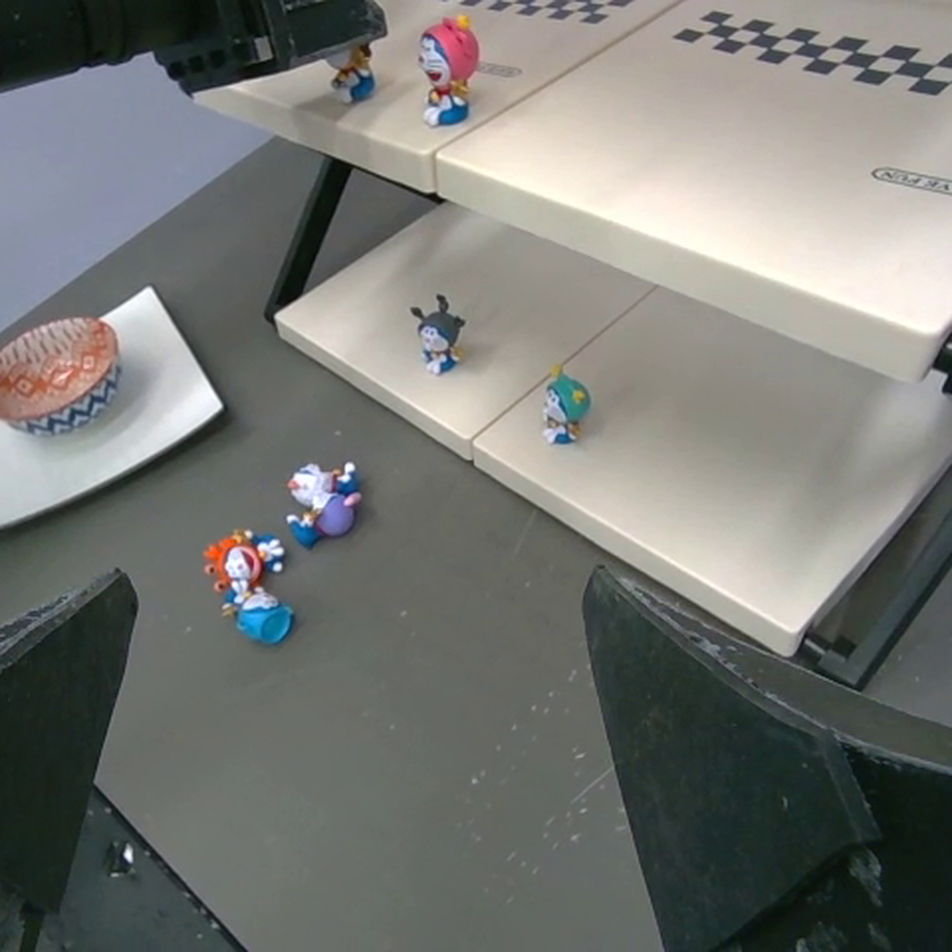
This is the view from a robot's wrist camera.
Operator: Which way, and how far, should the hand shift sideways to be centered on the toy at (449, 44)? Give it in inches.
Robot: right: 1.5 in
